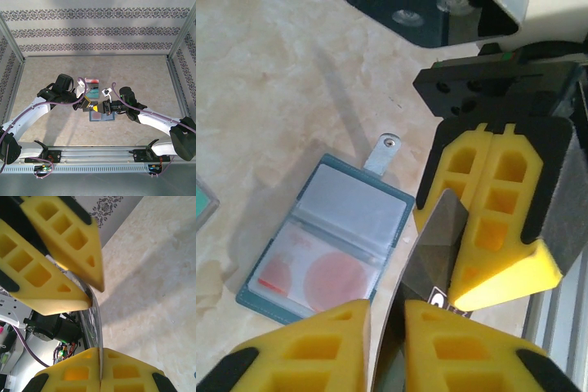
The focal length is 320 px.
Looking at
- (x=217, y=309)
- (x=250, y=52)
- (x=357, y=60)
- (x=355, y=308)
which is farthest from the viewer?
(x=357, y=60)

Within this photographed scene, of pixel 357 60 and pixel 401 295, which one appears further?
pixel 357 60

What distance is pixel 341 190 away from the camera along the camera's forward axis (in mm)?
311

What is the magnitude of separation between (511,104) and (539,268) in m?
0.055

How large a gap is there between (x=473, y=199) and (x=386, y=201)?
211 millimetres

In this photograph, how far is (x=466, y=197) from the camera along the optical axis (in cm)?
11.3

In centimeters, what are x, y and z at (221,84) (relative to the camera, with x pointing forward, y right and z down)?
(32.7, -17.6, -11.5)

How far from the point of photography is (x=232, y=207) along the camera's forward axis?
283mm

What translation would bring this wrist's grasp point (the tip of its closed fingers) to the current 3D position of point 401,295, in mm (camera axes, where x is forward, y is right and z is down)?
(1, 4, -6)

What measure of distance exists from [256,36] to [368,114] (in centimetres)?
15.8

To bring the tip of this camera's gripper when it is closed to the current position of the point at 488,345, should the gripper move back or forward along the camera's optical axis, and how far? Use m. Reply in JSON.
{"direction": "back", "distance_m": 0.027}

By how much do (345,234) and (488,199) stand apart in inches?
8.03

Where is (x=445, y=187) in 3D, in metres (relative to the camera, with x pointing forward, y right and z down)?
(0.124, 0.020, -0.003)

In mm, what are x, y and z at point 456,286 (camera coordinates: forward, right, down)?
(110, 22, 31)

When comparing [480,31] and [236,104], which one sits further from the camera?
[236,104]

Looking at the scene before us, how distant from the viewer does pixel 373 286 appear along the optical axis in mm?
282

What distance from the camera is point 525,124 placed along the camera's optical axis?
0.341 feet

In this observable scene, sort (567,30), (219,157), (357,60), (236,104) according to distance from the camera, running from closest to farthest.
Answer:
(567,30) < (219,157) < (236,104) < (357,60)

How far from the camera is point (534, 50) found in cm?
11.9

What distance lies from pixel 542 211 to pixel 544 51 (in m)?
0.061

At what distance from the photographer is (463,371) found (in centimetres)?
5.8

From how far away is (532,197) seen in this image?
0.098m

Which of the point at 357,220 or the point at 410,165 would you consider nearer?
the point at 357,220

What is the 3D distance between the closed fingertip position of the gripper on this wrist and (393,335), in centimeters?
0.6

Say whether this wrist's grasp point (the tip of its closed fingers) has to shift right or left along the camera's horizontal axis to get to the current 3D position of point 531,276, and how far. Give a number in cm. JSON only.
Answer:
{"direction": "right", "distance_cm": 4.7}

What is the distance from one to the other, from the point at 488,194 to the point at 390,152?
0.220 m

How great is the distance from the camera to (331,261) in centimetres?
27.8
